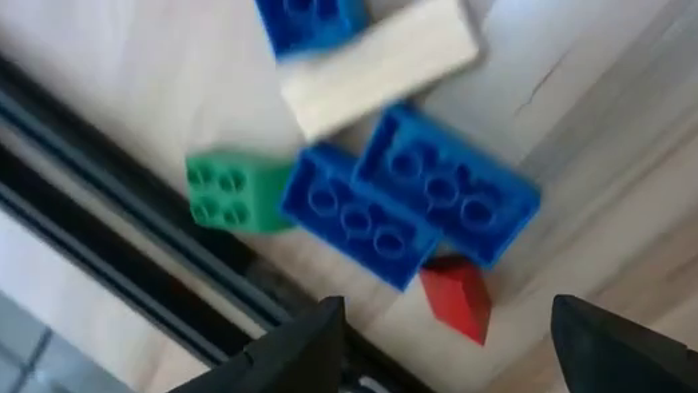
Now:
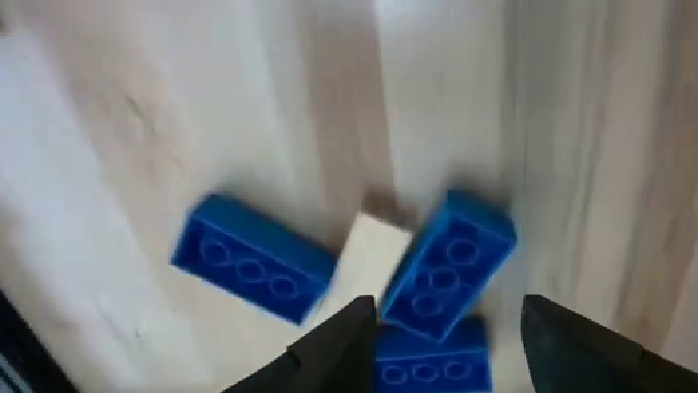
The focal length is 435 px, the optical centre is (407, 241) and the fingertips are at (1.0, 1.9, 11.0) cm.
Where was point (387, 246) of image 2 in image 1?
[438, 47]
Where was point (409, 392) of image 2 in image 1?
[326, 234]
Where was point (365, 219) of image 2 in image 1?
[440, 0]
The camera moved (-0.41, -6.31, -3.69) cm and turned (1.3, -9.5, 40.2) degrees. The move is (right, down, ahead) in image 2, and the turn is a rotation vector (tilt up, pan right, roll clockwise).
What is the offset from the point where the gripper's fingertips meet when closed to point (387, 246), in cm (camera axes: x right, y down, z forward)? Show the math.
In image 1: (438, 47)
Lens distortion: small
With the camera's turn undone = (438, 47) rotated by (-1.3, 9.5, -40.2) degrees = (376, 59)
Shift in y = 59 - 246 = -187 px
Pixels from centre = 59 - 241 = -182 px
Depth = (focal length × move down - pixels from centre × move ahead) / shift = (435 × (-6.31) - (-182) × (-3.69)) / (-187) = (-2744.85 - 671.58) / (-187) = -3416.43 / (-187) = 18.3 cm
Right of the camera = (x - centre x) × depth / focal length = (387 - 407) × 18.3 / 435 = -0.8 cm
Down from the camera = (y - centre y) × depth / focal length = (246 - 241) × 18.3 / 435 = 0.2 cm
From the fingertips = (right, down, depth) - fingertips = (-0.8, 0.2, 18.3) - (1.0, 1.9, 11.0) = (-1.8, -1.7, 7.3) cm
Is that point where the fingertips would close? no
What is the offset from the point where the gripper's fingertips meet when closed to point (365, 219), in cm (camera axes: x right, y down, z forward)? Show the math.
In image 1: (440, 0)
Lens distortion: small
With the camera's turn undone = (440, 0) rotated by (-1.3, 9.5, -40.2) degrees = (348, 24)
Shift in y = 24 - 219 = -195 px
Pixels from centre = 24 - 241 = -217 px
Depth = (focal length × move down - pixels from centre × move ahead) / shift = (435 × (-6.31) - (-217) × (-3.69)) / (-195) = (-2744.85 - 800.73) / (-195) = -3545.58 / (-195) = 18.2 cm
Right of the camera = (x - centre x) × depth / focal length = (365 - 407) × 18.2 / 435 = -1.8 cm
Down from the camera = (y - centre y) × depth / focal length = (219 - 241) × 18.2 / 435 = -0.9 cm
From the fingertips = (right, down, depth) - fingertips = (-1.8, -0.9, 18.2) - (1.0, 1.9, 11.0) = (-2.8, -2.8, 7.2) cm
Is that point where the fingertips would close? no
